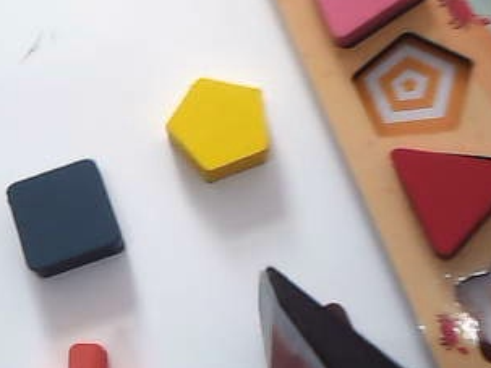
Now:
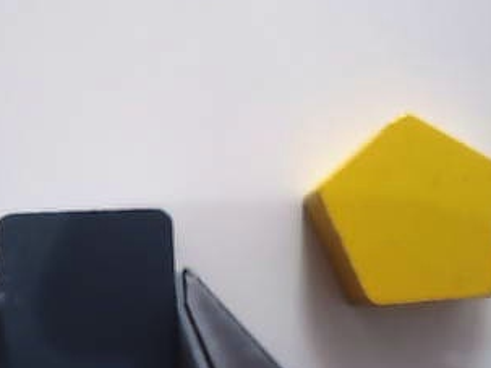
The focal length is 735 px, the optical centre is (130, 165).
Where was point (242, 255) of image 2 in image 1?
[145, 178]
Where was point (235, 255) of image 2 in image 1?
[142, 180]
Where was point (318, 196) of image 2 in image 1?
[168, 130]
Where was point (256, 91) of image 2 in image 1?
[129, 93]
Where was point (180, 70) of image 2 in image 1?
[86, 95]
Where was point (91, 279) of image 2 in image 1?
[61, 199]
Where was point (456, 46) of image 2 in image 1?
[222, 39]
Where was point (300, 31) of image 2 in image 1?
[142, 57]
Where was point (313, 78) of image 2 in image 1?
[156, 78]
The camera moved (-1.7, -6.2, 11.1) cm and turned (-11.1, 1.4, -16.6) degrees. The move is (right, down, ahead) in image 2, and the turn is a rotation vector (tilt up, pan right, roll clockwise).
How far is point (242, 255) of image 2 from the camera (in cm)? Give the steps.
Match in image 1: (145, 178)
Lens distortion: small
Without the rotation = (145, 178) rotated by (11.1, -1.4, 16.6) degrees = (144, 38)
Shift in y = 38 - 255 = -217 px
Pixels from centre = 38 - 165 = -127 px
Depth = (focal length · move down - pixels from centre · move ahead) / shift = (735 · (-6.2) - (-127) · 11.1) / (-217) = (-4557 - (-1409.7)) / (-217) = -3147.3 / (-217) = 14.5 cm
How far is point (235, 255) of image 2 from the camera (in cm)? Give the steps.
Match in image 1: (142, 180)
Lens distortion: small
Without the rotation = (142, 180) rotated by (11.1, -1.4, 16.6) degrees = (140, 39)
Shift in y = 39 - 255 = -216 px
Pixels from centre = 39 - 165 = -126 px
Depth = (focal length · move down - pixels from centre · move ahead) / shift = (735 · (-6.2) - (-126) · 11.1) / (-216) = (-4557 - (-1398.6)) / (-216) = -3158.4 / (-216) = 14.6 cm
